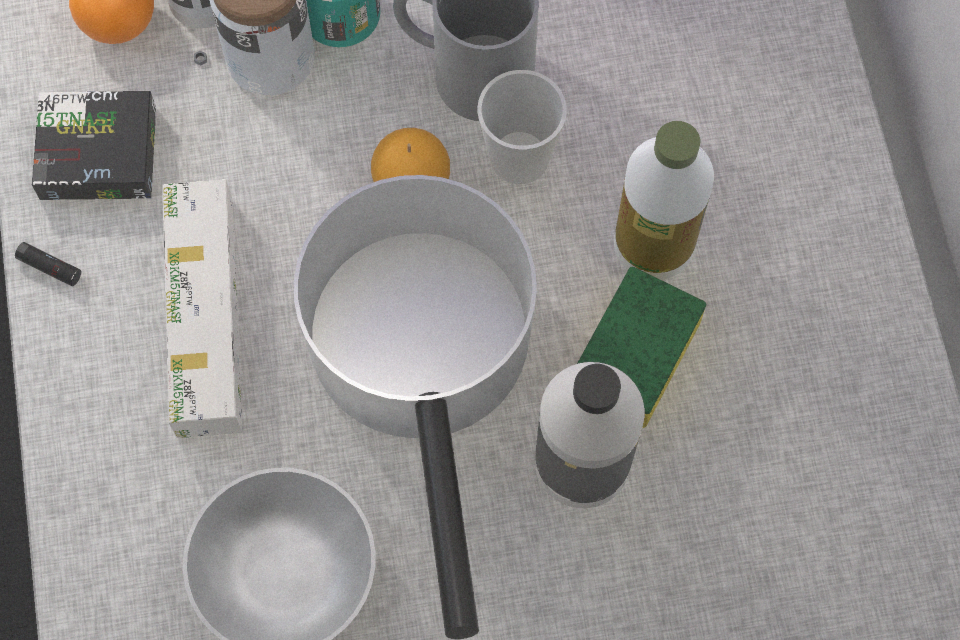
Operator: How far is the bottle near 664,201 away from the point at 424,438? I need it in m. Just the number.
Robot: 0.23
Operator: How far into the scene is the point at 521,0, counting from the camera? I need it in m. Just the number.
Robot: 1.37
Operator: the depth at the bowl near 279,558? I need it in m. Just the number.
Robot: 1.29
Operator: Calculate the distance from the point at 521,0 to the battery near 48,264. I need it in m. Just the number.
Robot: 0.41
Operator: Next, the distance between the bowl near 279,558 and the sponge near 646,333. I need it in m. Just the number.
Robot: 0.31
